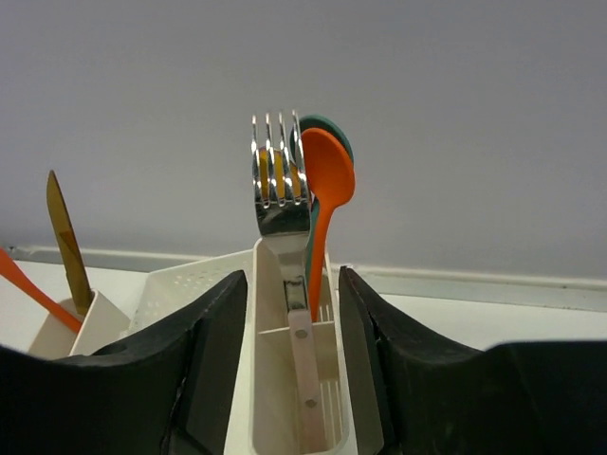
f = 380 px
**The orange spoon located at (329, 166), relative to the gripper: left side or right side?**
Going by the photo, right.

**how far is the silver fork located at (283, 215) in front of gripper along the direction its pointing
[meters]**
Approximately 0.016 m.

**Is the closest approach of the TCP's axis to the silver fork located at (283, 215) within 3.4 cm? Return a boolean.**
True

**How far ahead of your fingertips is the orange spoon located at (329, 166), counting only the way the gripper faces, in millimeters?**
Estimated 65 mm.

